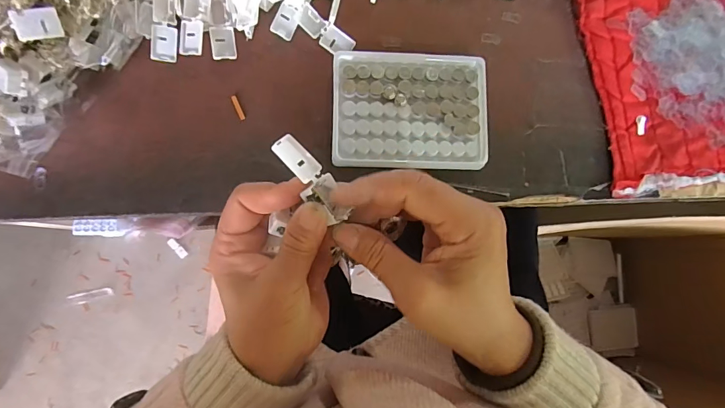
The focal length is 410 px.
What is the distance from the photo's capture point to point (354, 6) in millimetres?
363

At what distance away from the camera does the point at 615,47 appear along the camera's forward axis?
1.253 feet

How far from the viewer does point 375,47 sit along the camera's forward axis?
367mm

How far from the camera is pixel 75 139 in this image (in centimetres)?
32.9

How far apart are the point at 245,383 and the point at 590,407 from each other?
0.676 feet

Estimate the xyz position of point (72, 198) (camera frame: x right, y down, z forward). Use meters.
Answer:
(-0.233, -0.005, 0.324)

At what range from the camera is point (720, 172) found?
381 millimetres

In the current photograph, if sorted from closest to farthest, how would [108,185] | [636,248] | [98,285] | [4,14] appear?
[4,14]
[108,185]
[98,285]
[636,248]

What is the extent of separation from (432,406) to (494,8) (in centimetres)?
34.3

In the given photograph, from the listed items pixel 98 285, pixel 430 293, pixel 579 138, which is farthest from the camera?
pixel 98 285

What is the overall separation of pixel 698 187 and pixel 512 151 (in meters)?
0.177

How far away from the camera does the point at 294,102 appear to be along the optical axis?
0.355m

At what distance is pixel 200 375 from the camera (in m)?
0.258

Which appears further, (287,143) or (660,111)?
(660,111)

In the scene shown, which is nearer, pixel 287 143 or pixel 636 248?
pixel 287 143

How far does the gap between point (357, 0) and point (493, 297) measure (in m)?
0.279

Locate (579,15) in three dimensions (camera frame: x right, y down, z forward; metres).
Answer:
(0.200, -0.175, 0.384)

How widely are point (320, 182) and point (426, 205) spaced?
0.061 m

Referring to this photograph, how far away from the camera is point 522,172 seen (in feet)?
1.203

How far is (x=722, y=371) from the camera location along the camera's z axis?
0.884 meters

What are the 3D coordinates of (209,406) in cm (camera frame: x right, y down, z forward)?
(-9.4, 12.4, 25.0)

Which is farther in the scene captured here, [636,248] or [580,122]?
[636,248]

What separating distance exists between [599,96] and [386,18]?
0.207m
